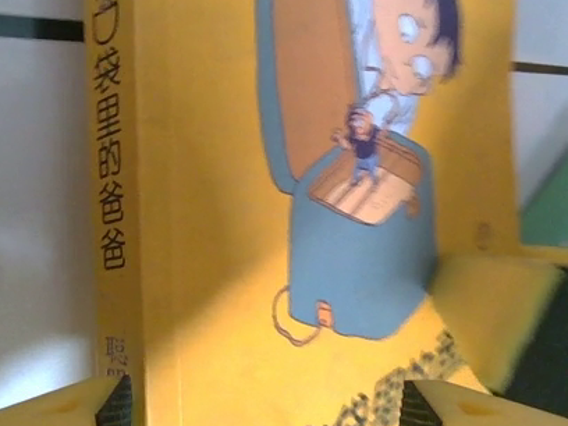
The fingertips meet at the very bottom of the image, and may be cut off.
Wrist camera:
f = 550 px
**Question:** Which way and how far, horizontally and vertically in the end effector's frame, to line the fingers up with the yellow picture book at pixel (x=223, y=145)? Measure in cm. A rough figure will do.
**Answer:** left 1; up 4

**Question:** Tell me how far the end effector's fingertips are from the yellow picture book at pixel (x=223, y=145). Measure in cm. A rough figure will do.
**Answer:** 5

